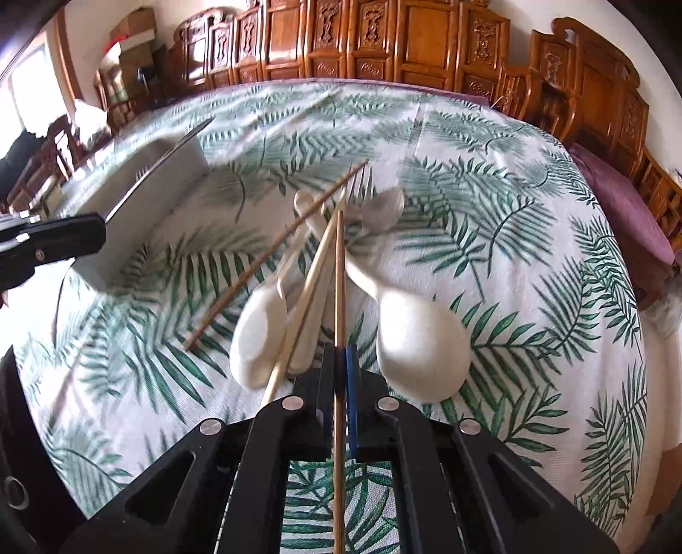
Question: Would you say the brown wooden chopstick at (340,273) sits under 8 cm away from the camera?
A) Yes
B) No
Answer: B)

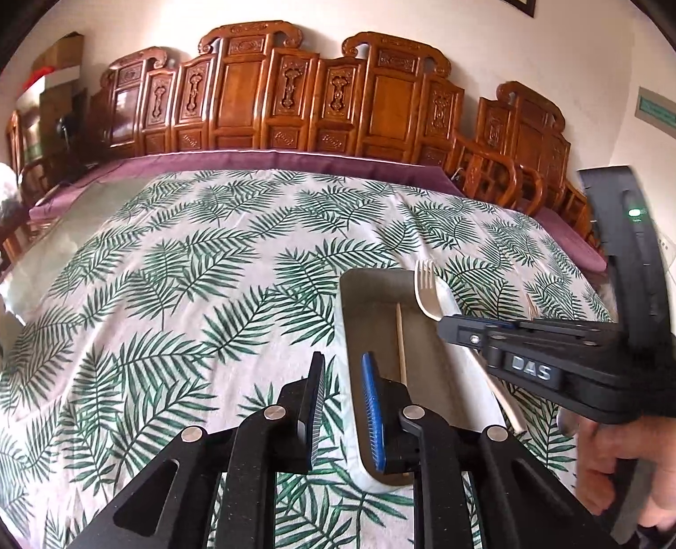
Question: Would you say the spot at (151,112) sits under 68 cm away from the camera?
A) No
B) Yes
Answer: A)

